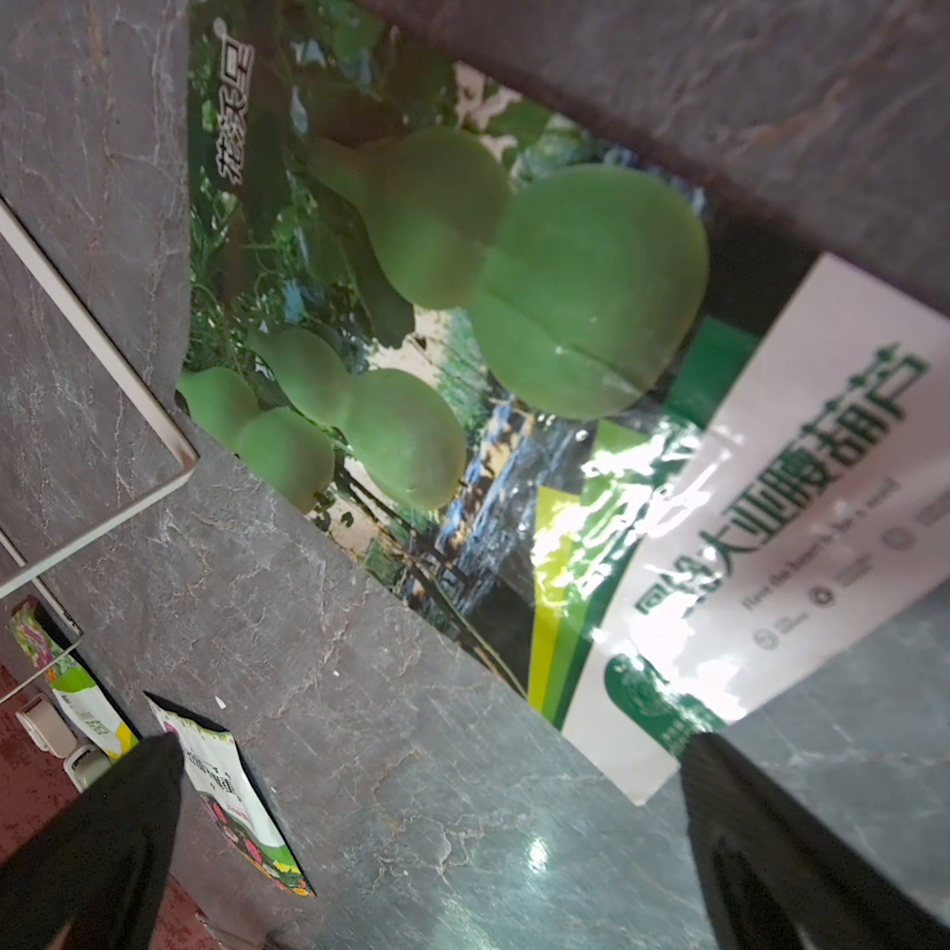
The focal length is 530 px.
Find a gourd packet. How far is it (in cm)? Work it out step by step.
Pixel: (492, 330)
Edges: (449, 636), (694, 184)
Size in the image = √((694 − 449)² + (636 − 184)²) = 514 px
Physical size ≈ 11.1 cm
Depth = focal length × physical size ÷ size in the image = 530 × 11.1 ÷ 514 = 11.4 cm
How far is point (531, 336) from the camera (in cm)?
10.7
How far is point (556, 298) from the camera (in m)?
0.101
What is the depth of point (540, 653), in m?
0.141
